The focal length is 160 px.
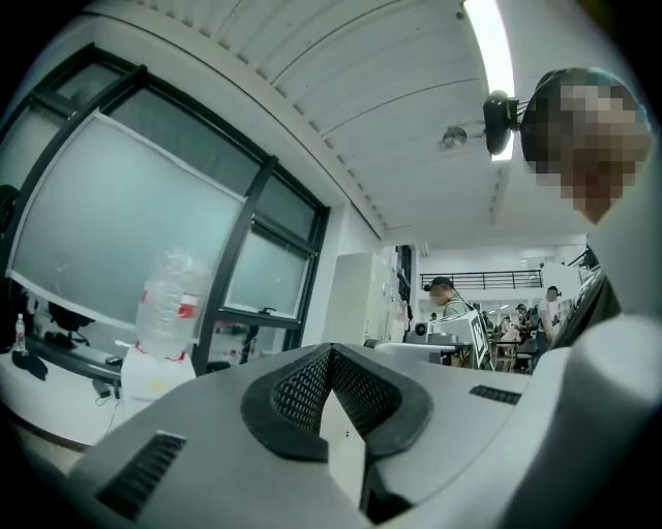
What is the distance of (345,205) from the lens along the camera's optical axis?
6.386 ft

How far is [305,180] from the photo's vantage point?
5.524ft

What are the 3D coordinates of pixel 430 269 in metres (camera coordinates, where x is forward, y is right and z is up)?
(5.927, 4.264, -0.143)

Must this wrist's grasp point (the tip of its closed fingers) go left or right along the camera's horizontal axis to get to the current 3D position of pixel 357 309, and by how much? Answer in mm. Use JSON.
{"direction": "right", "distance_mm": 230}

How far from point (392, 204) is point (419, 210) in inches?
17.30

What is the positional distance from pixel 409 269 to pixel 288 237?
5.725 m

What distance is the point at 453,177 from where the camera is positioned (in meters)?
1.414

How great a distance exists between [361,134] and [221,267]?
176.8 centimetres

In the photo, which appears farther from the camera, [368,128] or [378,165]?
[378,165]

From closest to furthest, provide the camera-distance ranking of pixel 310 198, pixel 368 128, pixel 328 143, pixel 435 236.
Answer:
pixel 368 128 < pixel 328 143 < pixel 310 198 < pixel 435 236

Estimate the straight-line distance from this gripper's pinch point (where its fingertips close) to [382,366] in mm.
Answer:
42

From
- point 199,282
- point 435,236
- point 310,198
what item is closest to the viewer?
point 199,282

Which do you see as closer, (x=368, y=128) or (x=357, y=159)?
(x=368, y=128)

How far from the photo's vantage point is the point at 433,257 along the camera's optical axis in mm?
5991

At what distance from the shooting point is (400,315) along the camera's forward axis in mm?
2184

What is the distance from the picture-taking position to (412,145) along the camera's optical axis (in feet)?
4.078

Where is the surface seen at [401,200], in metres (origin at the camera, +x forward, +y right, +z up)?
(2.066, 1.052, 0.950)

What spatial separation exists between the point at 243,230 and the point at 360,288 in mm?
1109

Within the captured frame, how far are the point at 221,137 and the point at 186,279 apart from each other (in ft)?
4.389

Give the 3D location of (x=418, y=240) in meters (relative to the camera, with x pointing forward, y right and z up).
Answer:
(2.408, 1.492, 0.432)

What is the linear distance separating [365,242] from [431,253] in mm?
5452

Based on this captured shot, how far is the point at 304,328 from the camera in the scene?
156.9cm

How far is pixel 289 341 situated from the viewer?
1.600 meters

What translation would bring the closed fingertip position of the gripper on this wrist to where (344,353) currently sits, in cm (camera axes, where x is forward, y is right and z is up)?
(-1.4, 0.2, -0.5)

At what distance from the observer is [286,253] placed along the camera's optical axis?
158.7 centimetres

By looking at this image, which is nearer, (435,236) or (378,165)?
(378,165)

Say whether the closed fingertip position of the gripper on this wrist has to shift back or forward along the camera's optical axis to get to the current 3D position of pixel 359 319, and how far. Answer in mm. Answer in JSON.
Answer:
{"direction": "forward", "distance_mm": 1147}
